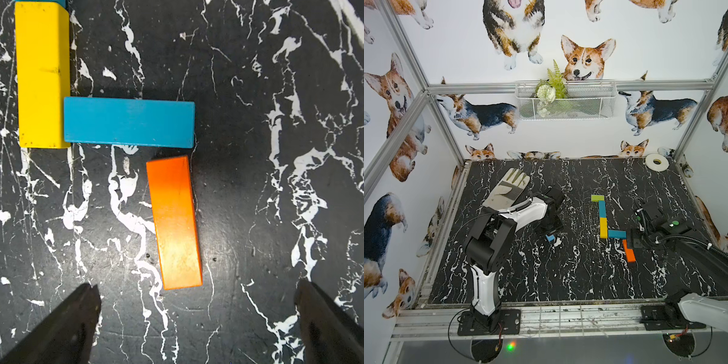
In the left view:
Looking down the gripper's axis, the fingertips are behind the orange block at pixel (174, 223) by 7.0 centimeters.
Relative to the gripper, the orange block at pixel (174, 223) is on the left.
